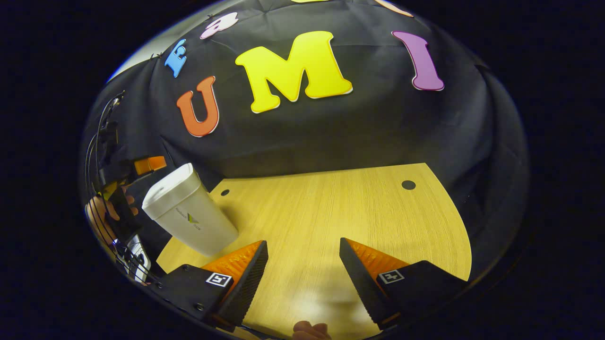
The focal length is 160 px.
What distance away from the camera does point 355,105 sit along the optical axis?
42.2 cm

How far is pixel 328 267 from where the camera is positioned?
0.975 feet

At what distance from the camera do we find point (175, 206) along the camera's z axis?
0.932ft

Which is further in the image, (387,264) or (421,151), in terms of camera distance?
(421,151)

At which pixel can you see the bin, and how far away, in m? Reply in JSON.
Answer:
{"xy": [191, 217], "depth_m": 0.321}

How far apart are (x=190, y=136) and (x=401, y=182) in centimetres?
105.6

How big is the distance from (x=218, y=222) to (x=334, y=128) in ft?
1.69

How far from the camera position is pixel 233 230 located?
441 mm

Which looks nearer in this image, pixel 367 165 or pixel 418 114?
pixel 418 114

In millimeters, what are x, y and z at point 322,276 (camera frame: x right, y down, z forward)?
(45, 267, 278)

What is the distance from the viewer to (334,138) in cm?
52.7

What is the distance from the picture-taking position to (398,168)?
21.78 inches

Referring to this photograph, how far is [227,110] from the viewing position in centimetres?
53.1

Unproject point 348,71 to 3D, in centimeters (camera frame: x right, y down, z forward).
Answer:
(13.9, -36.2, 34.9)

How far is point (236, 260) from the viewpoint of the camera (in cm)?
9.7

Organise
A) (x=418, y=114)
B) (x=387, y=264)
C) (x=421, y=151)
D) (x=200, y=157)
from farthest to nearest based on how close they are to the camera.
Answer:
(x=200, y=157) > (x=421, y=151) > (x=418, y=114) > (x=387, y=264)

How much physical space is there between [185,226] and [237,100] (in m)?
0.54

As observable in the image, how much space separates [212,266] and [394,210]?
1.516 ft
